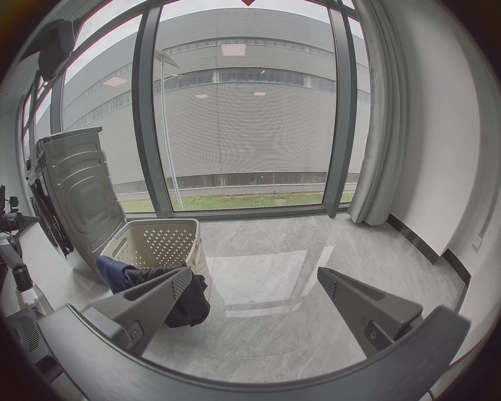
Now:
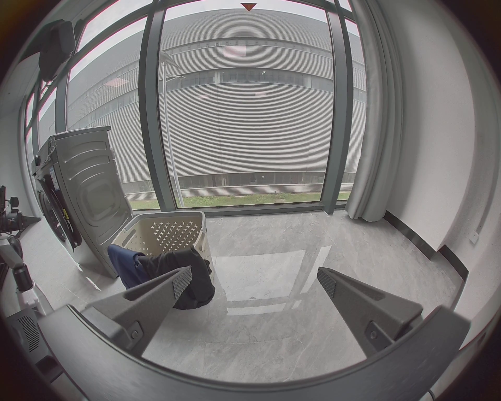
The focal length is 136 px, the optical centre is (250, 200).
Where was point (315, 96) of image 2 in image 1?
[316, 96]
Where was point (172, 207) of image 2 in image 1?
[168, 210]
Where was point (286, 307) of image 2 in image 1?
[287, 320]
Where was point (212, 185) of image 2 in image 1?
[211, 185]
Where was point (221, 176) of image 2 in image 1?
[220, 176]
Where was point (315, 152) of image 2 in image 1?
[316, 152]
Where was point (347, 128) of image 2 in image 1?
[351, 128]
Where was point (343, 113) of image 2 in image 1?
[346, 112]
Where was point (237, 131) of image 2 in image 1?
[236, 131]
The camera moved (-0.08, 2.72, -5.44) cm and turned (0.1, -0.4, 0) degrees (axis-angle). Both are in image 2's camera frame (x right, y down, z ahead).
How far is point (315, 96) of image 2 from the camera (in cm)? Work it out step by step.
In image 1: (316, 96)
Lens distortion: too large to triangulate
Depth ≈ 84.3 cm
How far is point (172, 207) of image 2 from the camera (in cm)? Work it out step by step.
In image 1: (168, 210)
Lens distortion: too large to triangulate
Depth ≈ 111.6 cm
